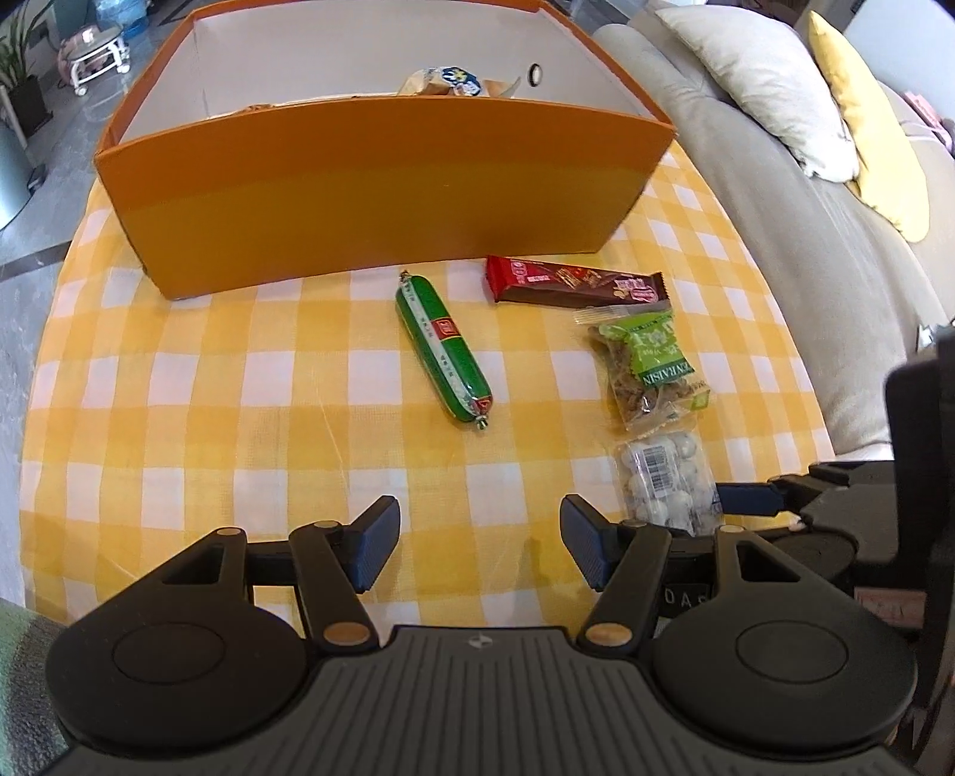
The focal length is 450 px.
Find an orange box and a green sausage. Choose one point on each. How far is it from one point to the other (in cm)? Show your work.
Orange box: at (382, 197), depth: about 20.1 cm
Green sausage: at (445, 353), depth: about 21.7 cm
Offset across the image: about 8.3 cm
Depth offset = 21.7 - 20.1 = 1.6 cm
Distance = sqrt(offset across the image^2 + depth offset^2) = sqrt(8.3^2 + 1.6^2) = 8.5 cm
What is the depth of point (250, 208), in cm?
17.8
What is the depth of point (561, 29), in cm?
25.8
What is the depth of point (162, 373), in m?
0.198
